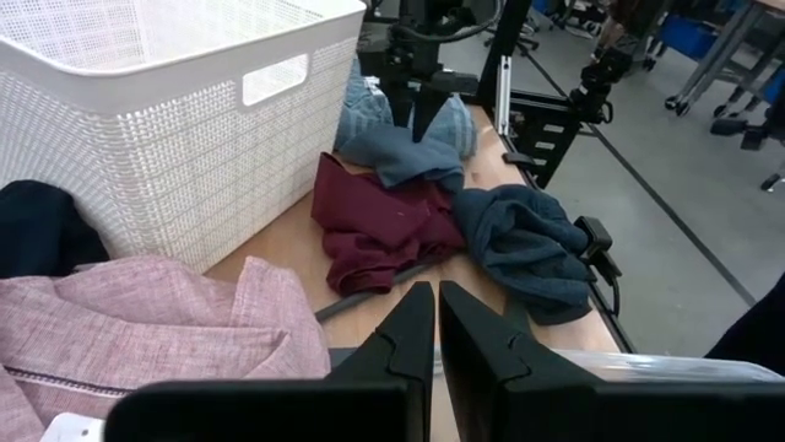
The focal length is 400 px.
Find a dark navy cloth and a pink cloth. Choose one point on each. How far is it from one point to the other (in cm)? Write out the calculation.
Dark navy cloth: at (524, 241), depth ≈ 42.4 cm
Pink cloth: at (118, 327), depth ≈ 25.6 cm
Difference in the image plane ≈ 32.1 cm
Depth difference = 42.4 - 25.6 = 16.8 cm
Straight-line distance = √(difference in the image plane² + depth difference²) = √(32.1² + 16.8²) = 36.2 cm
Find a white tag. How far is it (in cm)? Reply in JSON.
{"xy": [75, 424], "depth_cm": 21.9}
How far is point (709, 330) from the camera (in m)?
1.823
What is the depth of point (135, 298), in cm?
26.9
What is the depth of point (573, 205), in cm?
238.8
